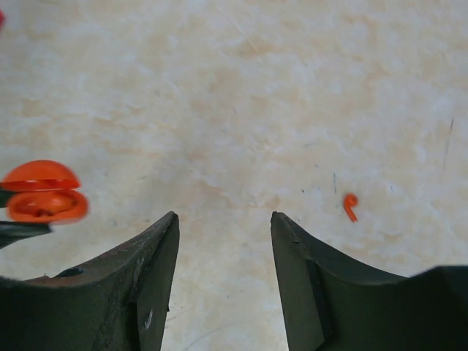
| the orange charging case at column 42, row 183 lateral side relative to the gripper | left |
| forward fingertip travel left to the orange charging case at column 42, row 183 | 3.8 cm |
